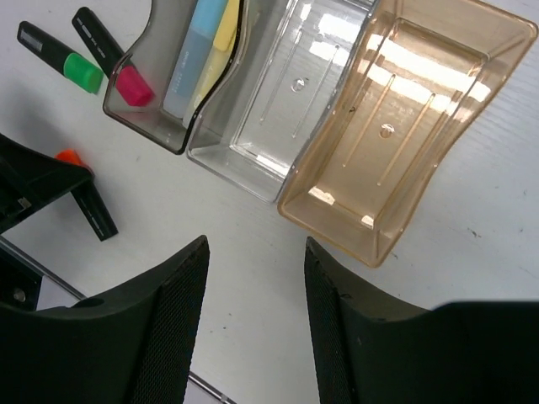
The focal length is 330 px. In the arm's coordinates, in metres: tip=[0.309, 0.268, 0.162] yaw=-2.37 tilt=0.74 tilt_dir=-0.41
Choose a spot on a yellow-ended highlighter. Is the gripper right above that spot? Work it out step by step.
Yellow-ended highlighter: pixel (225, 37)
Going straight down, the gripper lands at: (319, 192)
Gap right in the picture ≈ -0.076 m
Gap up in the picture ≈ 0.124 m
Picture right, in the arm's axes = (cos(yaw), sin(yaw)) = (cos(-2.37), sin(-2.37)) = (-0.717, -0.697)
Picture up, in the arm's axes = (-sin(yaw), cos(yaw)) = (0.697, -0.717)
Move = gap right × picture right + gap up × picture up = -0.076 × (-0.717, -0.697) + 0.124 × (0.697, -0.717) = (0.141, -0.036) m
Goal = tip + move = (0.309, 0.268) + (0.141, -0.036) = (0.450, 0.232) m
Distance to move = √(0.141² + (-0.036)²) = 0.146 m
Lined up (within 0.02 m)? 0.146 ≥ 0.02, so no
